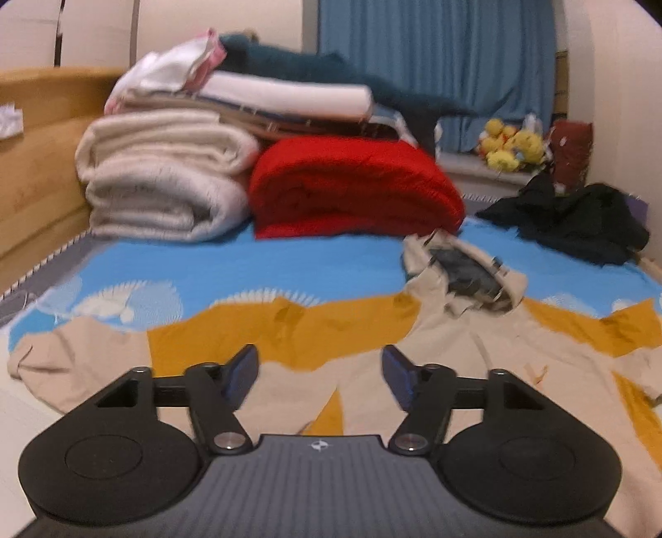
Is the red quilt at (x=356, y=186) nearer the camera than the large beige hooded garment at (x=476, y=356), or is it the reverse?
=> The large beige hooded garment.
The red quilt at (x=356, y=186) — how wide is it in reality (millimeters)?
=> Around 253 mm.
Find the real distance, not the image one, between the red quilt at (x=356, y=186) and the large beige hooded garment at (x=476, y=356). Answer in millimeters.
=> Around 488 mm.
